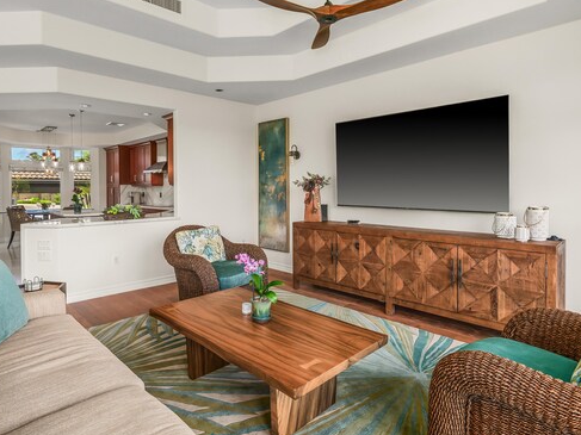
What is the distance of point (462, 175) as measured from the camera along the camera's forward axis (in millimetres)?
3614

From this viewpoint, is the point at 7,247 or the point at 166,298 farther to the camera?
the point at 7,247

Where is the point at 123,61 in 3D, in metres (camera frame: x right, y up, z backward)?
(-1.74, 1.63, -3.67)

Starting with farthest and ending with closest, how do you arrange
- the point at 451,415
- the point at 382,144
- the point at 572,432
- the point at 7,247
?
the point at 7,247 → the point at 382,144 → the point at 451,415 → the point at 572,432

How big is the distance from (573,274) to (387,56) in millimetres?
2592

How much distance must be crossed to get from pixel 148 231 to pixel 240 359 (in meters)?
3.33

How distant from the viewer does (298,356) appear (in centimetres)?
187

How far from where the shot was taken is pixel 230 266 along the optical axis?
3.71 m

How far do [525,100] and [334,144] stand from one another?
2110 millimetres

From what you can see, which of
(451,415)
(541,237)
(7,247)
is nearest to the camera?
(451,415)

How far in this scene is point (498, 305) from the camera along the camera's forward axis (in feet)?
10.3

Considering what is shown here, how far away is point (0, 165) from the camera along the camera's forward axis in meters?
7.68

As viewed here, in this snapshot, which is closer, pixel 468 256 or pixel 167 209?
pixel 468 256

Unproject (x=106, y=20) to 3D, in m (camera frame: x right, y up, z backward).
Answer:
(-1.72, 1.84, -3.28)

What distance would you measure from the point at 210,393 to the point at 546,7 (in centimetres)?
367

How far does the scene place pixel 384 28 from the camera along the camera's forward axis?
360 cm

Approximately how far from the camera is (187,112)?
4.94 meters

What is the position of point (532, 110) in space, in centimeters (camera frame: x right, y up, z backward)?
(213, 95, -336)

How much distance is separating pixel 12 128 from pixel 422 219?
846 cm

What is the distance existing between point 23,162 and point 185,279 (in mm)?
7293

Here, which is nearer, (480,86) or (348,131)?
(480,86)

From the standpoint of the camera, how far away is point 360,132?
4314 mm

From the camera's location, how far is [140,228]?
4.64m
